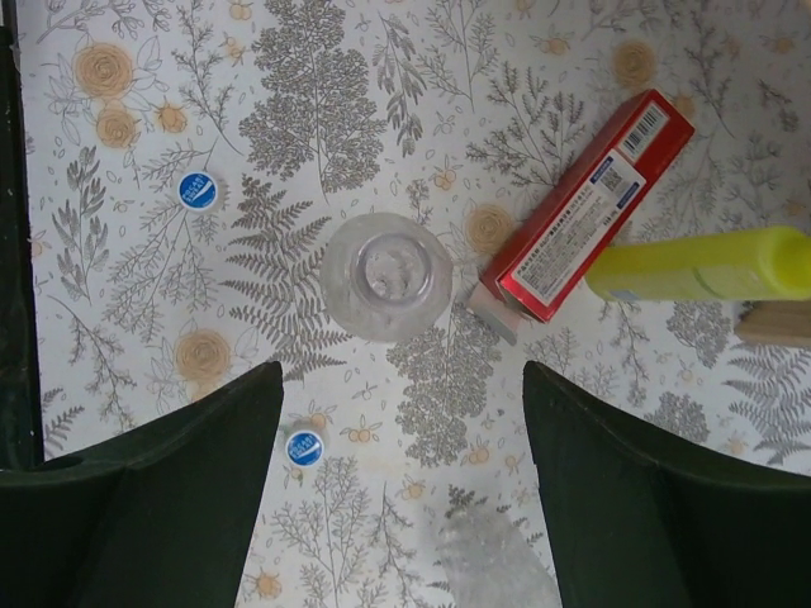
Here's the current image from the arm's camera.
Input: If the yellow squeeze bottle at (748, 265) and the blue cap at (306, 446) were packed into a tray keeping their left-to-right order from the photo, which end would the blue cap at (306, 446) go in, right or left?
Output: left
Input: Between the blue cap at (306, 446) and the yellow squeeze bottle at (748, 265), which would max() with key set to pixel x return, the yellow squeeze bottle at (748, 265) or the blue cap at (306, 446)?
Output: the yellow squeeze bottle
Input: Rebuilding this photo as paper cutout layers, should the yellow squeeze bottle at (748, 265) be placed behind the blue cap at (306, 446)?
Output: no
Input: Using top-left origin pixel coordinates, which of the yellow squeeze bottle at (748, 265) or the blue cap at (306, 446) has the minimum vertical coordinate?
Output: the yellow squeeze bottle
